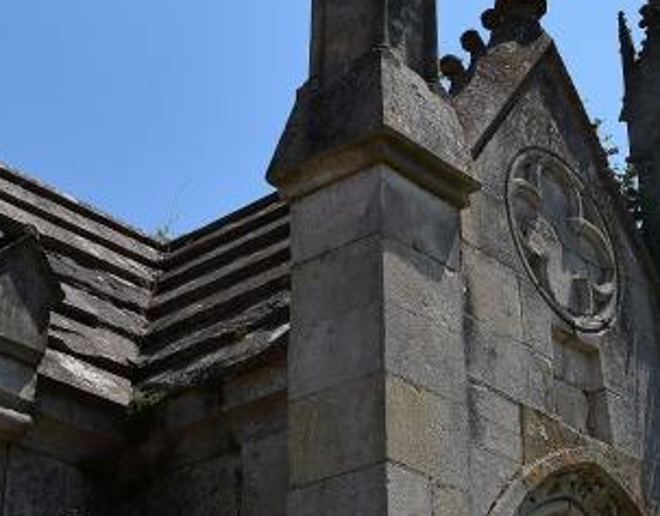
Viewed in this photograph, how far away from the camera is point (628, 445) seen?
9.80 meters

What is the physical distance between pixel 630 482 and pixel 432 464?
278 centimetres

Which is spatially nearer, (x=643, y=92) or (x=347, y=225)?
(x=347, y=225)

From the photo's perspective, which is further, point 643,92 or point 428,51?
point 643,92

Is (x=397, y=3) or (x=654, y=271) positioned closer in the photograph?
(x=397, y=3)

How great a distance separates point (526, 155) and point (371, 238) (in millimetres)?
2799

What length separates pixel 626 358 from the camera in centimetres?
1025

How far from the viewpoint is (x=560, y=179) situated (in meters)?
10.5

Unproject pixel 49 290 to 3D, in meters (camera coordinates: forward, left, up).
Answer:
(8.73, 1.76, -0.21)

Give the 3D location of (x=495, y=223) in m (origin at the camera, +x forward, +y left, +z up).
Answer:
(9.31, -1.08, 0.23)

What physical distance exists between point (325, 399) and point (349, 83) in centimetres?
197

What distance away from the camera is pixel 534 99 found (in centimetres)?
1051

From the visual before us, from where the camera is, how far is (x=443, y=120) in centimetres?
838

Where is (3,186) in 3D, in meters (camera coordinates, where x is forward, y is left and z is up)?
(11.51, 2.71, 0.59)

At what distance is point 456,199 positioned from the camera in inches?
323

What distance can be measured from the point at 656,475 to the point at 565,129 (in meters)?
2.65

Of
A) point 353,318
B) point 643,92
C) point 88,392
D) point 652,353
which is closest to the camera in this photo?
point 353,318

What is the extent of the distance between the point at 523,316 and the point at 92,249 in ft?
13.4

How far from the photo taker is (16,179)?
39.3ft

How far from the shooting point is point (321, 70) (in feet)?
28.2

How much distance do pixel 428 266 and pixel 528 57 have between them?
3132 mm

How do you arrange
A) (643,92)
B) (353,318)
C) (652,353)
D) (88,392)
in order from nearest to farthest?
(353,318), (88,392), (652,353), (643,92)

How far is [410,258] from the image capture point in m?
7.73
